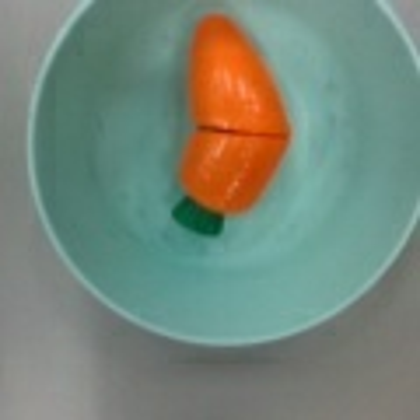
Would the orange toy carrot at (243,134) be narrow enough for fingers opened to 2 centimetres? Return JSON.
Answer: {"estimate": false}
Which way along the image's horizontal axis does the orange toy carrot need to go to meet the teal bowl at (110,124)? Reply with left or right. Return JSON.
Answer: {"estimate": "left"}
